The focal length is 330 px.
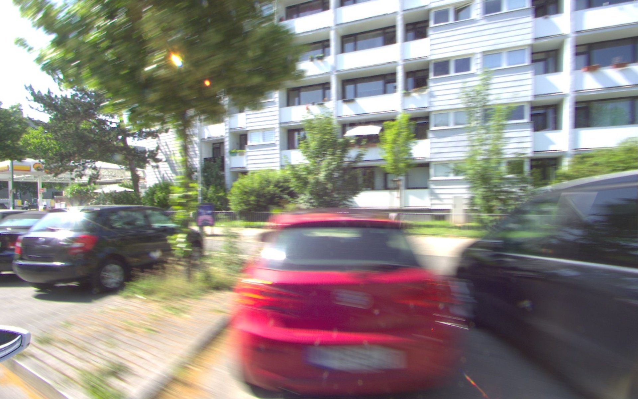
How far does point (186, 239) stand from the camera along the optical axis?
17.9 feet

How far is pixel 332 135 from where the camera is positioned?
1451cm

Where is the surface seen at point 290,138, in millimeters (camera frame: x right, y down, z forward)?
(-1978, -4488, 22625)

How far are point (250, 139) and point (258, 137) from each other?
616mm

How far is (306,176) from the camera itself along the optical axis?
14.4 meters

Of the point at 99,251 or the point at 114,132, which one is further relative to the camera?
the point at 114,132

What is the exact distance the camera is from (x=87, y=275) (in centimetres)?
540

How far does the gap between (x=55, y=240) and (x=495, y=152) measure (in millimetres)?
15041

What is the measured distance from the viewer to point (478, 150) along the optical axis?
46.5ft

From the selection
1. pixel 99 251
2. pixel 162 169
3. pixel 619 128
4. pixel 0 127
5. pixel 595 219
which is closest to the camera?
pixel 595 219

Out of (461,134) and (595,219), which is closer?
(595,219)

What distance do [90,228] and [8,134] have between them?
30.0ft

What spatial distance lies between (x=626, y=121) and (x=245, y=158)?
21.0 meters

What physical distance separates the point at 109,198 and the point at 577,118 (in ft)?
99.2

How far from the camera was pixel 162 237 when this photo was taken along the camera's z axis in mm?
6881

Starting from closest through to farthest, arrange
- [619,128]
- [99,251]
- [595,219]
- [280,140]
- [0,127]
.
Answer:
[595,219]
[99,251]
[0,127]
[619,128]
[280,140]

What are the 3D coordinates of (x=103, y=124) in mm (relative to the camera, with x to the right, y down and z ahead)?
(-15456, -5550, 23368)

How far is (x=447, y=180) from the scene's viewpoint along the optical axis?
1753 cm

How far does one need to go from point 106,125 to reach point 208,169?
12037mm

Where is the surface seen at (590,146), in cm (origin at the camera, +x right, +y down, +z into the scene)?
(1268, -267, 1526)

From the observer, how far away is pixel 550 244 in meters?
2.64

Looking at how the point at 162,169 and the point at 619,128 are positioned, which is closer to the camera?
the point at 619,128

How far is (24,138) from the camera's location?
12276 millimetres
